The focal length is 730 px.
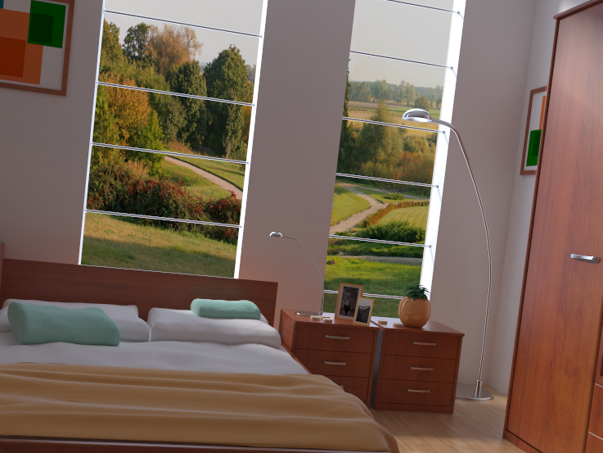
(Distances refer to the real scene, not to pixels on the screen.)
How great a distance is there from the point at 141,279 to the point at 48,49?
1.33m

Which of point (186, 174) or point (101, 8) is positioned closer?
point (101, 8)

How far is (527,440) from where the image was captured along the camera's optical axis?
3.22 meters

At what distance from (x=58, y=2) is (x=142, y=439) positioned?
2.78 meters

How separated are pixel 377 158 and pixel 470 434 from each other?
10.8ft

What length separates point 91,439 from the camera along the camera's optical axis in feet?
6.39

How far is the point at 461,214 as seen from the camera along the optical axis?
4475 mm

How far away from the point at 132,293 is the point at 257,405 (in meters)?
1.70

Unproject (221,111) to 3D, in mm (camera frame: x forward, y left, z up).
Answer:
(6207, 682, 972)

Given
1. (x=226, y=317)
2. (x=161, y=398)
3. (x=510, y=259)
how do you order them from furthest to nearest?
(x=510, y=259)
(x=226, y=317)
(x=161, y=398)

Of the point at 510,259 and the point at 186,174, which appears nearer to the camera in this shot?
the point at 510,259

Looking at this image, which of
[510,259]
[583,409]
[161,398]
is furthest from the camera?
[510,259]

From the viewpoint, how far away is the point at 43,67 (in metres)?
3.92

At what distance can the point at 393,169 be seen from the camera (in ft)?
20.7

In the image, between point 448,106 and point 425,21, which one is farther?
point 425,21

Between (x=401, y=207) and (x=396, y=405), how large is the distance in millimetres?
2841

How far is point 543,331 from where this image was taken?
3.20m

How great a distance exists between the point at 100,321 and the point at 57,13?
5.93ft

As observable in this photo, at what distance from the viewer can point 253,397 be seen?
2359mm

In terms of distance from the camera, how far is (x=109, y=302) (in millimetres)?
3801

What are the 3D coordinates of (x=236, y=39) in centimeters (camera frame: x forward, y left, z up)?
(620, 55, 158)

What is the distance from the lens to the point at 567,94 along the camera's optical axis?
127 inches

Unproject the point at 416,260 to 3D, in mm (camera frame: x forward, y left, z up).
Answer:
(6289, -1001, -299)
